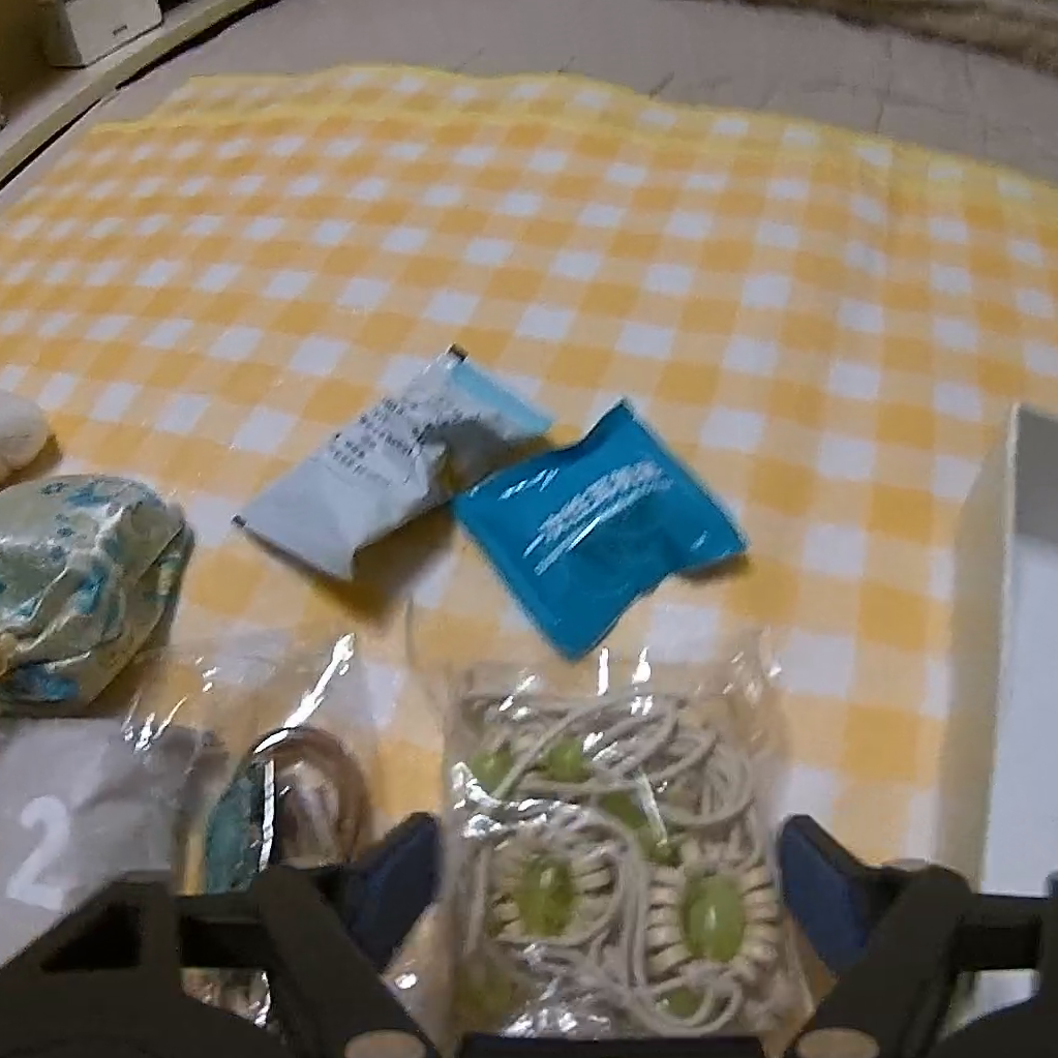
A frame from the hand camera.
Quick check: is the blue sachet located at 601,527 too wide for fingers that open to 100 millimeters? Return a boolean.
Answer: False
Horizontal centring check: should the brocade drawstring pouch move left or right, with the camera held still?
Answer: Right
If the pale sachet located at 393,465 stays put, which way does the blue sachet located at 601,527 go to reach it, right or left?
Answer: Left
